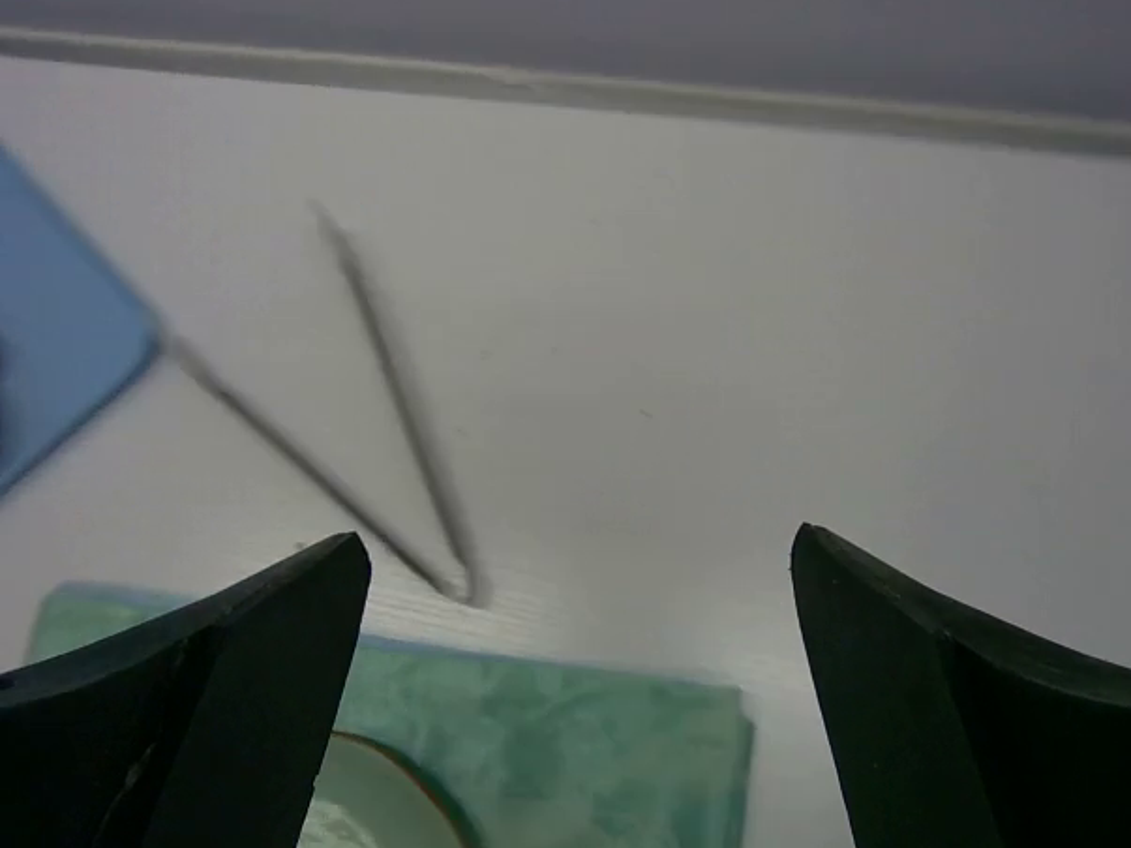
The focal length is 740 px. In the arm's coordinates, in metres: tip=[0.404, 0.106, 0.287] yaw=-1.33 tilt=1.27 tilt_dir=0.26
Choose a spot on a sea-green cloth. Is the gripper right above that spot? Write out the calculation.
Sea-green cloth: pixel (619, 717)
Going straight down, the gripper lands at: (642, 673)
Gap right in the image ≈ -0.012 m
Gap up in the image ≈ -0.022 m
Image right, in the arm's axes = (cos(yaw), sin(yaw)) = (cos(-1.33), sin(-1.33)) = (0.238, -0.971)
Image up, in the arm's axes = (-sin(yaw), cos(yaw)) = (0.971, 0.238)
Move = gap right * image right + gap up * image up = -0.012 * (0.238, -0.971) + (-0.022) * (0.971, 0.238) = (-0.024, 0.006) m
Goal = tip + move = (0.404, 0.106) + (-0.024, 0.006) = (0.380, 0.112) m
Length of the move = sqrt((-0.024)^2 + 0.006^2) = 0.025 m
Lined up (within 0.02 m)? 0.025 >= 0.02, so no
